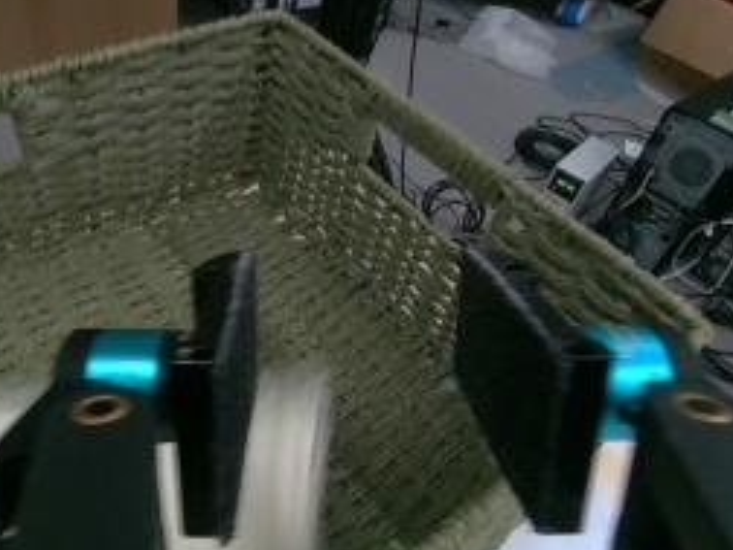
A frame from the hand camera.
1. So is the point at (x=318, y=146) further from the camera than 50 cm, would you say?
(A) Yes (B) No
(B) No
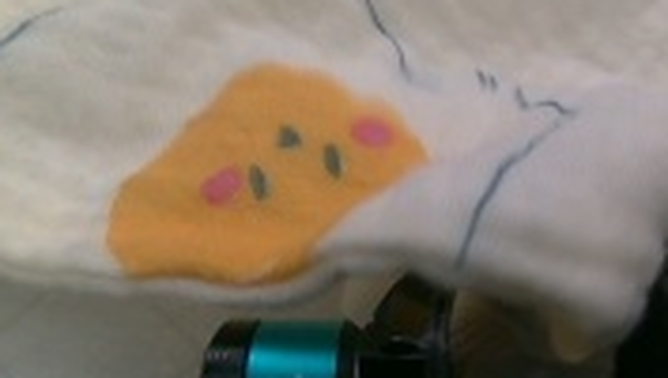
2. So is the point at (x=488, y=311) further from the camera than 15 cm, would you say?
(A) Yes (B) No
(B) No
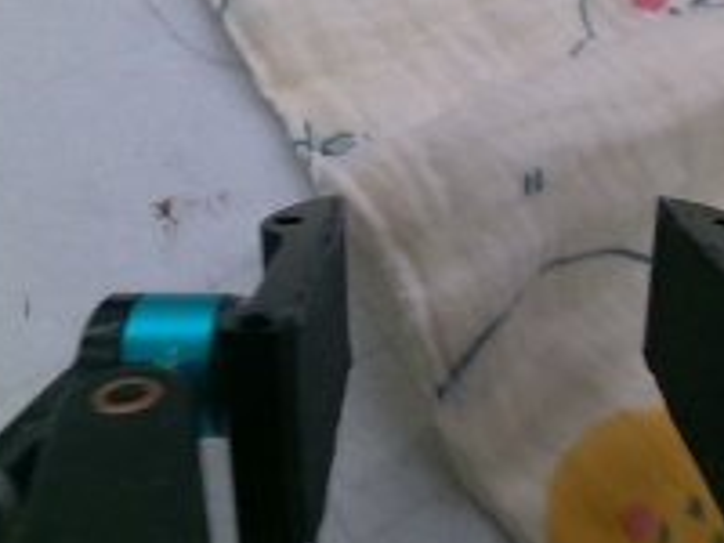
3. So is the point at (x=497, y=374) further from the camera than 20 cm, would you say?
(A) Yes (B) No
(B) No
